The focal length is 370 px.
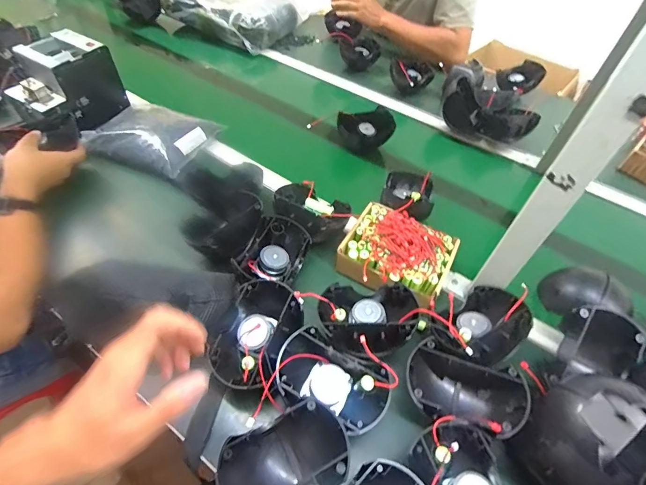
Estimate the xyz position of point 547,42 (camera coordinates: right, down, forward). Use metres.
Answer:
(1.301, -1.158, 2.120)

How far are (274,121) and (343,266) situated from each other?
2.897ft

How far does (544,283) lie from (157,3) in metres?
1.446

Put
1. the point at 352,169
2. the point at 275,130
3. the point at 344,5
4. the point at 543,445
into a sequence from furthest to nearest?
the point at 275,130
the point at 344,5
the point at 352,169
the point at 543,445

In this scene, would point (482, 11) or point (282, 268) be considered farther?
point (482, 11)

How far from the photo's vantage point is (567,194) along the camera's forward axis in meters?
0.400

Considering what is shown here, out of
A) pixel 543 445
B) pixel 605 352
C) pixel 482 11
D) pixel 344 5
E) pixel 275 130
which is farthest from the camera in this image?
pixel 482 11

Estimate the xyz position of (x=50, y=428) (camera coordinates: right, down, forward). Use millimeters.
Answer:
(-211, 144, 283)

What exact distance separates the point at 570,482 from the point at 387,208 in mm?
428

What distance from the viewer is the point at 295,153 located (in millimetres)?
1225

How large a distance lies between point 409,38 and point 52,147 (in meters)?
0.983

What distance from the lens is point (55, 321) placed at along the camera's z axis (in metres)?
0.517

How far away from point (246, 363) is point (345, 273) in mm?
212

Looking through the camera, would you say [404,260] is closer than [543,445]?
No

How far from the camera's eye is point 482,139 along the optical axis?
2.975 feet

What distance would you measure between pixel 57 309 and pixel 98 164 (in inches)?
14.20

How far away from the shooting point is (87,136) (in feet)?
2.527

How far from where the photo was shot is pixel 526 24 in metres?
2.068

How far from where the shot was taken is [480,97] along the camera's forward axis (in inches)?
37.38

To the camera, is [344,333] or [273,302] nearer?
[344,333]

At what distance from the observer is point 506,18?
6.838ft

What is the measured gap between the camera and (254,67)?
1212 mm

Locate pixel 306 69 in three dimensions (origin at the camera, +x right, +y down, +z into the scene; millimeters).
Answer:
(-52, -556, 1178)
